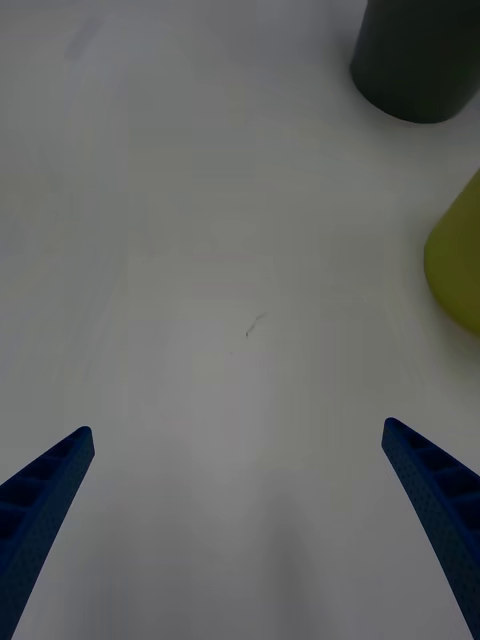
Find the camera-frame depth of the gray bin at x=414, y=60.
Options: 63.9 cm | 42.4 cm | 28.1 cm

42.4 cm

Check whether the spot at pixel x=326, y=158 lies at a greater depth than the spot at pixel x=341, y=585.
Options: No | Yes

Yes

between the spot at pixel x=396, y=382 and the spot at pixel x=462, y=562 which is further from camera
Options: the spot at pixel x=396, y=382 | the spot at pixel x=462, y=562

the spot at pixel x=396, y=382

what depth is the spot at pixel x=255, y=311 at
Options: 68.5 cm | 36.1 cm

36.1 cm

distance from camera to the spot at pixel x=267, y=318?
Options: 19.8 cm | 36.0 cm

36.0 cm

